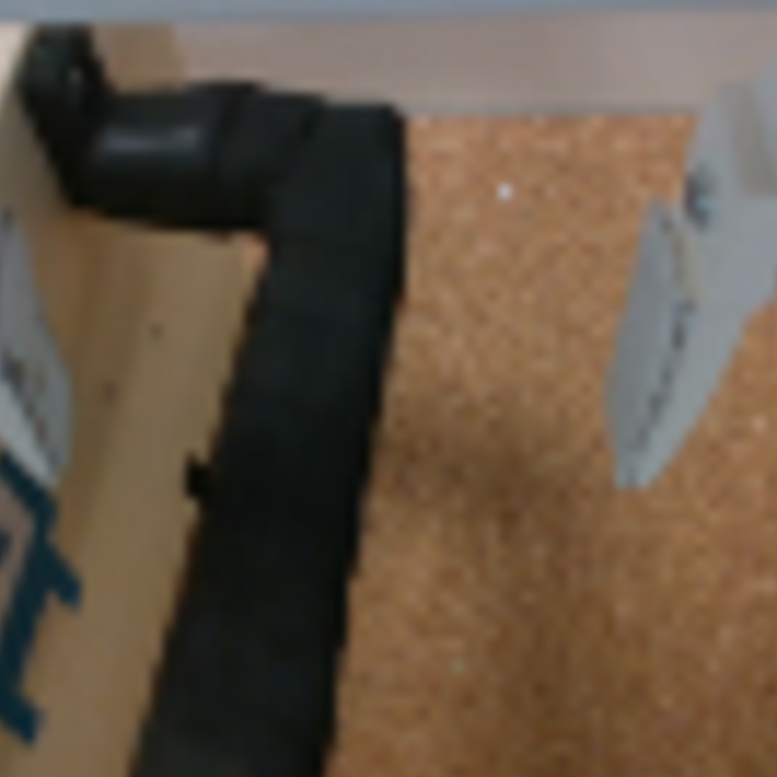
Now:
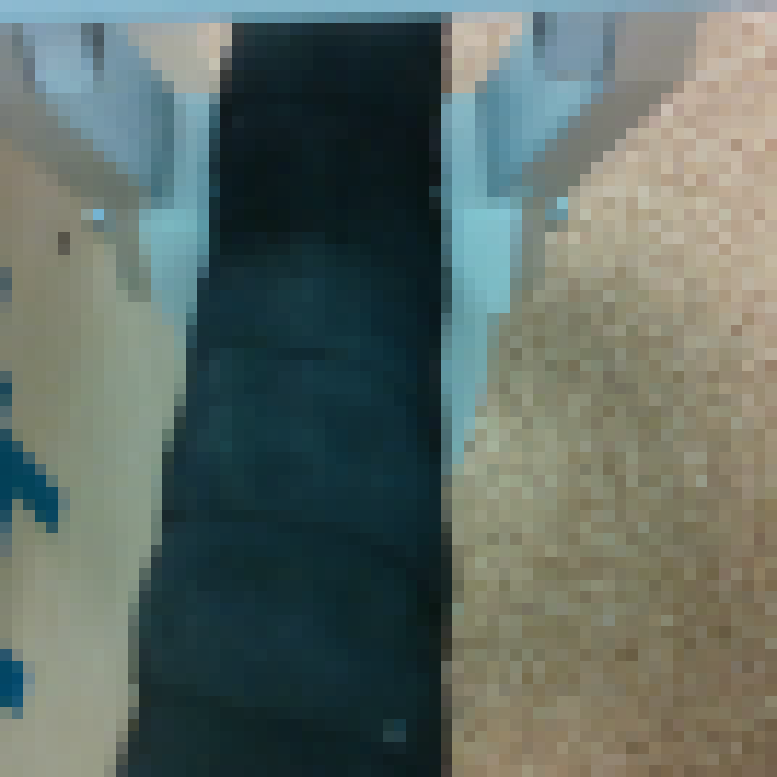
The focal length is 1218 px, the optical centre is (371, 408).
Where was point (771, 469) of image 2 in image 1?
[591, 570]
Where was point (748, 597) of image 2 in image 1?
[559, 666]
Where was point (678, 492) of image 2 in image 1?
[523, 575]
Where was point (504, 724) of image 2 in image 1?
[371, 743]
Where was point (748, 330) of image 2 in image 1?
[592, 456]
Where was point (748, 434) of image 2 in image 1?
[579, 540]
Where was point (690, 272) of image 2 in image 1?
[557, 402]
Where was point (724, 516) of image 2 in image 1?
[552, 602]
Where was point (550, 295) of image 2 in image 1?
[449, 406]
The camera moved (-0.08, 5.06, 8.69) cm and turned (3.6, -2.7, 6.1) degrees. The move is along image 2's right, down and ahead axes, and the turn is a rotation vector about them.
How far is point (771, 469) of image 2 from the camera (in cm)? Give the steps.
Same point in image 1: (591, 570)
Lens distortion: small
Corrected for the turn = (591, 570) rotated by (-3.6, 2.7, -6.1) degrees = (674, 623)
Parallax in y = 623 - 469 = 154 px
Pixels from centre = 623 - 408 = 215 px
Depth = (focal length * move down - pixels from centre * move ahead) / parallax = (1218 * 5.06 - 215 * 8.69) / 154 = (6163.08 - 1868.35) / 154 = 4294.73 / 154 = 27.9 cm
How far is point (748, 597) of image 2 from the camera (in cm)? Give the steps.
Same point in image 1: (559, 666)
Lens distortion: small
Corrected for the turn = (559, 666) rotated by (-3.6, 2.7, -6.1) degrees = (653, 725)
Parallax in y = 725 - 597 = 128 px
Pixels from centre = 725 - 408 = 317 px
Depth = (focal length * move down - pixels from centre * move ahead) / parallax = (1218 * 5.06 - 317 * 8.69) / 128 = (6163.08 - 2754.73) / 128 = 3408.35 / 128 = 26.6 cm
